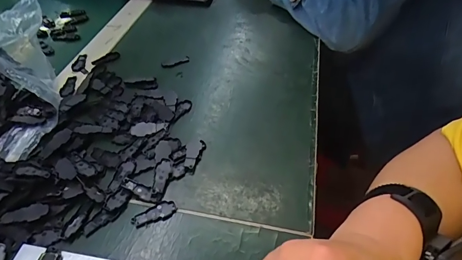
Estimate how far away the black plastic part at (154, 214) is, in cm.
30.1
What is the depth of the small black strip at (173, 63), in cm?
46.2
